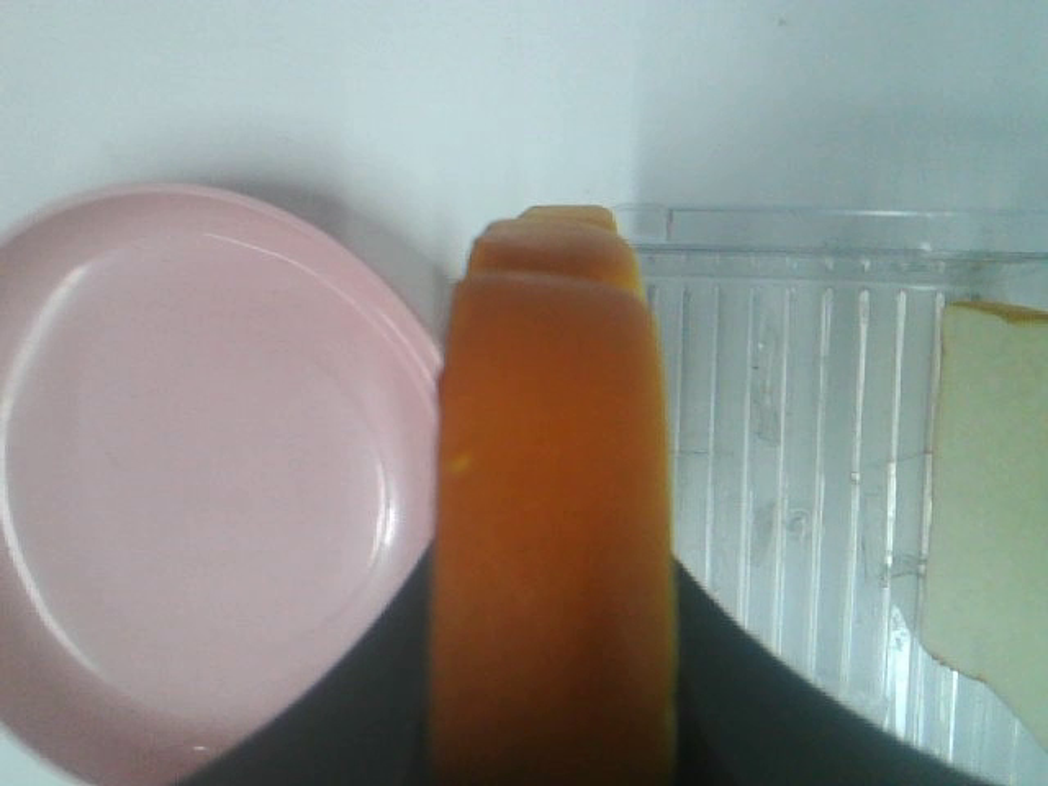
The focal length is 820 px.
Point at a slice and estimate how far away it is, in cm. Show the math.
Location: (984, 623)
Edges: (984, 303), (984, 680)
Size in pixels = 680 − 303 = 377 px
Actual size ≈ 10.5 cm
Distance = focal length × actual size ÷ size in pixels = 820 × 10.5 ÷ 377 = 22.8 cm
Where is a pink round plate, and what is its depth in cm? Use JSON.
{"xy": [220, 392], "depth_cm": 28.7}
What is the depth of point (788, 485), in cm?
27.1
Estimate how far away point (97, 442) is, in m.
0.296
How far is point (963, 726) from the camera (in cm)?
26.9
